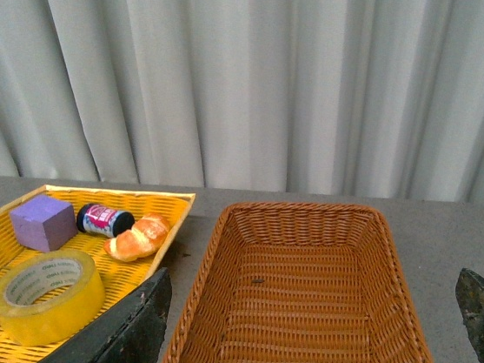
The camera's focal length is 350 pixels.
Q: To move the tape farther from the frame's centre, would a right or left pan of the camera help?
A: right
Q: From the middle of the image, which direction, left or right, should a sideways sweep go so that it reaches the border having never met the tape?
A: right
